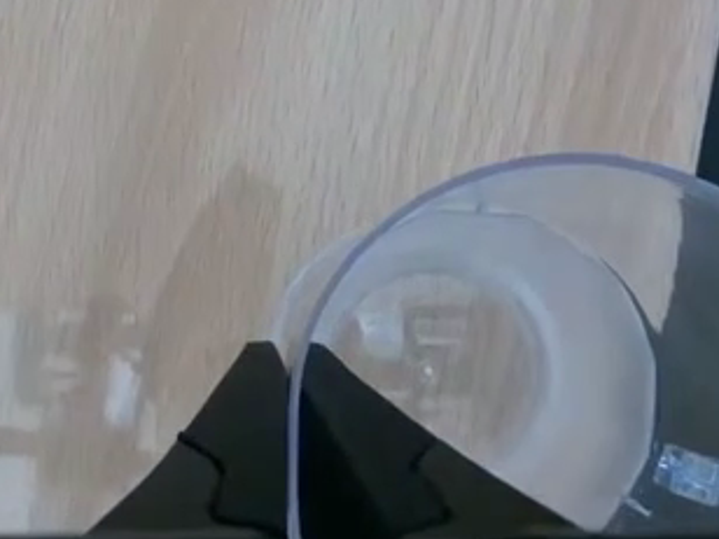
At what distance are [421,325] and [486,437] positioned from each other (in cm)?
2.7

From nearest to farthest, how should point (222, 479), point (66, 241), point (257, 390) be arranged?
point (222, 479)
point (257, 390)
point (66, 241)

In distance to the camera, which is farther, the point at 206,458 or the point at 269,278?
the point at 269,278

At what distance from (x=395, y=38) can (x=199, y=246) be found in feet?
0.214

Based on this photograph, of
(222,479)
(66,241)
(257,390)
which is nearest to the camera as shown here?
(222,479)

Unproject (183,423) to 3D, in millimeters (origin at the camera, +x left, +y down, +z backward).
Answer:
(41, 36, -171)

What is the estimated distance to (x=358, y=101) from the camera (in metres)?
0.175

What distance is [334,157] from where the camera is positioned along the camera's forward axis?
175 millimetres

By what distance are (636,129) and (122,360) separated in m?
0.129

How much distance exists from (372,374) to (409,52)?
7.3 cm

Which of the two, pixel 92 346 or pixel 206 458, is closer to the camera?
pixel 206 458

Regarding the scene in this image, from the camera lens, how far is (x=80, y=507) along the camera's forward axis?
167 mm

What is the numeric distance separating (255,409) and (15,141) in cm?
11.3

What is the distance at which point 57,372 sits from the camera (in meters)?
0.164

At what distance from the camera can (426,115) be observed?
0.178 metres

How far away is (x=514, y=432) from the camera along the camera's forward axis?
6.64 inches

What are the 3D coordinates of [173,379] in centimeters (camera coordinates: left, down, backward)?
(4.3, 2.5, -17.0)

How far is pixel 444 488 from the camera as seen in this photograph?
0.067m

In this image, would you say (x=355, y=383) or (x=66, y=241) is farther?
(x=66, y=241)

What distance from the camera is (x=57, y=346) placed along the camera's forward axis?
0.164 metres

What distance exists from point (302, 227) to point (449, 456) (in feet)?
0.351

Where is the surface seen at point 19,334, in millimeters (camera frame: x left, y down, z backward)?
(77, 15, -162)

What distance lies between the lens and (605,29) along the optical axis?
185 millimetres
